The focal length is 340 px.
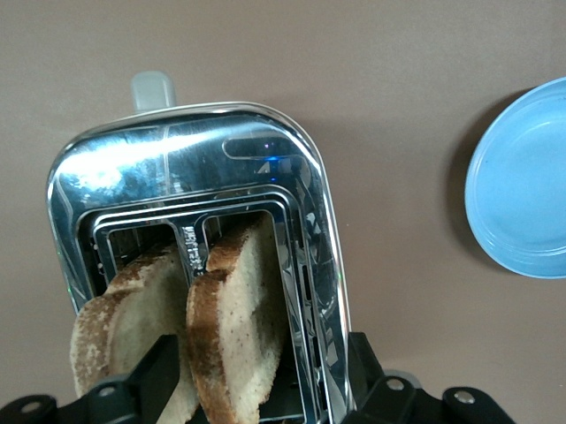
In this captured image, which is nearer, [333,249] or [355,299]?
[333,249]

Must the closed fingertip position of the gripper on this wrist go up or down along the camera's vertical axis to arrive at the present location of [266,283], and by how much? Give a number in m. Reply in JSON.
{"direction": "up", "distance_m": 0.022}

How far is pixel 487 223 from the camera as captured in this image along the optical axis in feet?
1.149

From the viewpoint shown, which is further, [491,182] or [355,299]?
[355,299]

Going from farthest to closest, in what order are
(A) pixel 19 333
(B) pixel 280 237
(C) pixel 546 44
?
1. (A) pixel 19 333
2. (C) pixel 546 44
3. (B) pixel 280 237

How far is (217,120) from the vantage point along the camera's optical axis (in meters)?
0.163

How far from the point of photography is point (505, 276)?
37.5 cm

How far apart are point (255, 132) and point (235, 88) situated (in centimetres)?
19.1

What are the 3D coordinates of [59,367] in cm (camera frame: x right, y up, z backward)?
(-27.2, -18.3, -40.9)

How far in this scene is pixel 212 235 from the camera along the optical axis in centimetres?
18.4

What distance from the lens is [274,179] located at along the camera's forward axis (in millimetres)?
169

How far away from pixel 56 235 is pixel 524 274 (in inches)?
16.22

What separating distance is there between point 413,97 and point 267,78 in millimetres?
143

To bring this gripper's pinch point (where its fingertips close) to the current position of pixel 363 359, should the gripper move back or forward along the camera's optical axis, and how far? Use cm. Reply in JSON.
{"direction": "back", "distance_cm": 3.7}

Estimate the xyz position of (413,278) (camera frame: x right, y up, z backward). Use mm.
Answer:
(141, -70, -377)

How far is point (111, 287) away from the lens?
6.81 inches

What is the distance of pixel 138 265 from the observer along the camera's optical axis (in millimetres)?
186

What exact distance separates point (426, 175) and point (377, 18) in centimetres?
15.8

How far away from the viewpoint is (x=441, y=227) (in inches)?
14.28

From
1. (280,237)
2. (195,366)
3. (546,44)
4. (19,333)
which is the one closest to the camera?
(195,366)

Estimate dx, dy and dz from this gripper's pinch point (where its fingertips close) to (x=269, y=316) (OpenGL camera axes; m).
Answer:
(0.001, 0.003, -0.038)

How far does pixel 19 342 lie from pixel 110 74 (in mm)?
328

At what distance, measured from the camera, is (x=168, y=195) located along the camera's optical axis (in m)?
0.172

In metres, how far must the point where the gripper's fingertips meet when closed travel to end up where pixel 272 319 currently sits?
0.043

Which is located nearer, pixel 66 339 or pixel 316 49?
pixel 316 49

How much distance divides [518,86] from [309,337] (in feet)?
1.043

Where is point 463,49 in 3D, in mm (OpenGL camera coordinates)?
(168, 157, -321)
